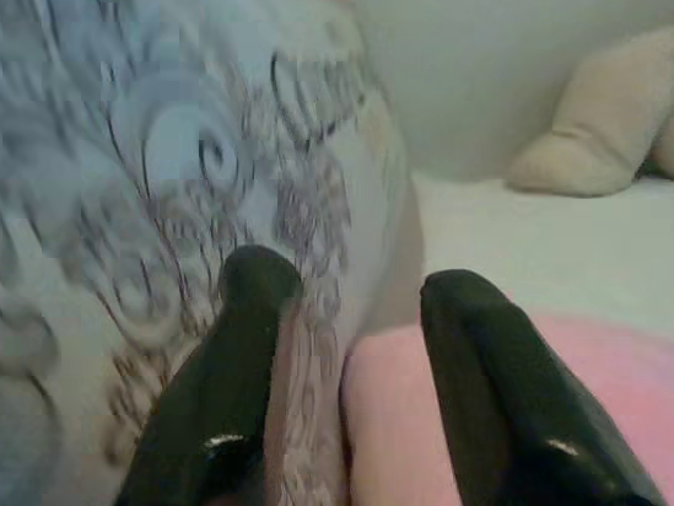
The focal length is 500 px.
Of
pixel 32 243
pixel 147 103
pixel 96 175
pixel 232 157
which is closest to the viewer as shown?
pixel 32 243

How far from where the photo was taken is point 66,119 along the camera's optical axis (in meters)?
0.12

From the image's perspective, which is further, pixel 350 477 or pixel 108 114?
pixel 350 477

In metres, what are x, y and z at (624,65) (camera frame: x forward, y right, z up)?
(0.996, 0.565, 0.369)

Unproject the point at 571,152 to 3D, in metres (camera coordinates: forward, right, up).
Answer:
(0.999, 0.461, 0.197)

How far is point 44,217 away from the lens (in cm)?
10.8

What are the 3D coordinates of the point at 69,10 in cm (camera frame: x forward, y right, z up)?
(12.5, -6.9, 6.3)

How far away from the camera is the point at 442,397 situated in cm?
8.9

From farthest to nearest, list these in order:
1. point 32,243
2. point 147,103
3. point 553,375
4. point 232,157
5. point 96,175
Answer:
point 232,157, point 147,103, point 96,175, point 32,243, point 553,375

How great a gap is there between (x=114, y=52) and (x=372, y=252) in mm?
318

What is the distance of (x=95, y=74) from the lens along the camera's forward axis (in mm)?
130

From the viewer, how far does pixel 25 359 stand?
99 mm

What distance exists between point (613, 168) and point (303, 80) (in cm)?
87.6

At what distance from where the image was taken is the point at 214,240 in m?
0.17

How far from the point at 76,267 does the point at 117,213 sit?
0.02 metres

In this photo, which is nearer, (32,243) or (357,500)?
(32,243)

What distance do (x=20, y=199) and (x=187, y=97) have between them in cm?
8.1

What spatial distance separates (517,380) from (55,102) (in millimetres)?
116

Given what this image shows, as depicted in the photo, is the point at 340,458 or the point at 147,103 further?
the point at 340,458

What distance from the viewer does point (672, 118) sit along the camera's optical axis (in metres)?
1.00

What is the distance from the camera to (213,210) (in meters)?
0.17

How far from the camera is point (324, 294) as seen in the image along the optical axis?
11.16 inches

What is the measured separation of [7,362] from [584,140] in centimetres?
109.3
